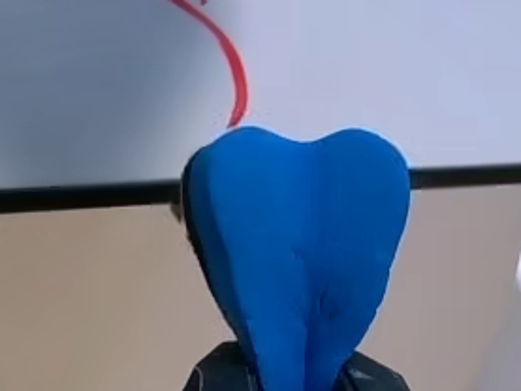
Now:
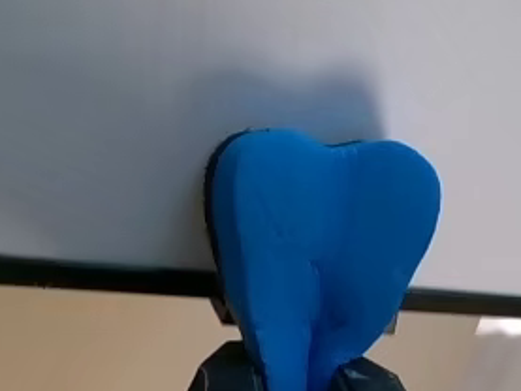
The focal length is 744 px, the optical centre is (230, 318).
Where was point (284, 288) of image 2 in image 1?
moved
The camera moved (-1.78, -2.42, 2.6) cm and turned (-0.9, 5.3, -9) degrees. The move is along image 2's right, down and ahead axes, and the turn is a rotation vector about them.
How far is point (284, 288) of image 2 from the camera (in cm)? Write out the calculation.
In image 1: it moved, so can't triangulate
Depth ~ 11.1 cm
